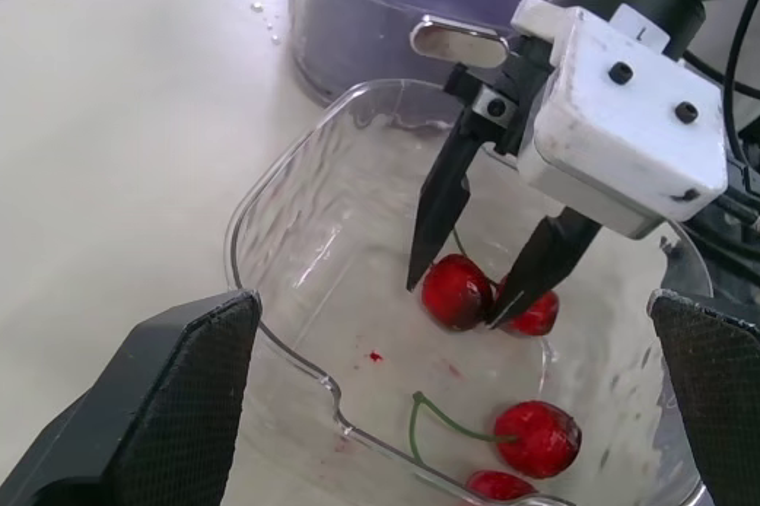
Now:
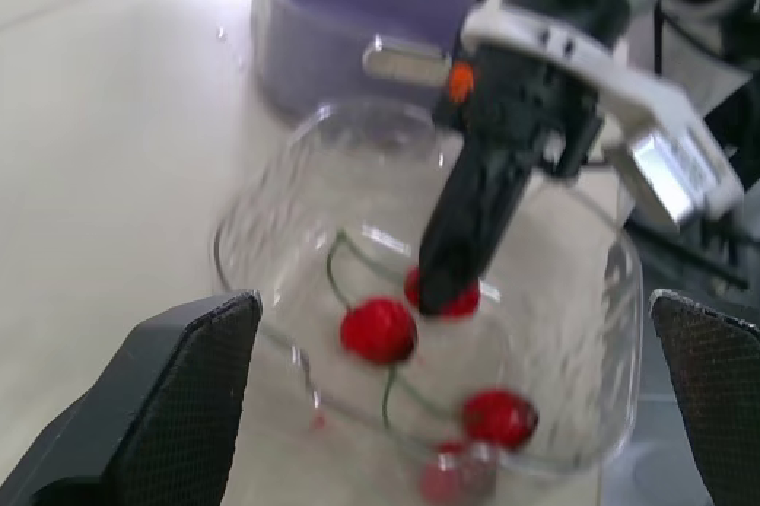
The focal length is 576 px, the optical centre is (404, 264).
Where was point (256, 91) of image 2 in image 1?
[291, 69]
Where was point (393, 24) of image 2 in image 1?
[439, 2]
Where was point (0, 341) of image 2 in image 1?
out of view
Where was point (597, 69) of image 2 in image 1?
moved
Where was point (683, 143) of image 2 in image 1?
moved
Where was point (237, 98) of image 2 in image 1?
[268, 74]
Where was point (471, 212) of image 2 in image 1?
moved
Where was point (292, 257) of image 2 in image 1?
[318, 252]
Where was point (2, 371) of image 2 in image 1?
out of view
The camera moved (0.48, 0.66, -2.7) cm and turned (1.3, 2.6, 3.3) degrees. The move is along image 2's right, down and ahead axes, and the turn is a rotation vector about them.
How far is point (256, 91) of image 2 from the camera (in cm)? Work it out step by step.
In image 1: (291, 69)
Lens distortion: small
Corrected for the turn = (291, 69) rotated by (-1.3, -2.6, -3.3) degrees = (254, 89)
Shift in x = 254 - 256 = -2 px, too small to triangulate
Estimated depth ~ 36.1 cm
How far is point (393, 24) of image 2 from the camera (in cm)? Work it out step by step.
In image 1: (439, 2)
Lens distortion: small
Corrected for the turn = (439, 2) rotated by (-1.3, -2.6, -3.3) degrees = (398, 17)
Shift in y = 17 - 24 = -7 px, too small to triangulate
Estimated depth ~ 44.9 cm
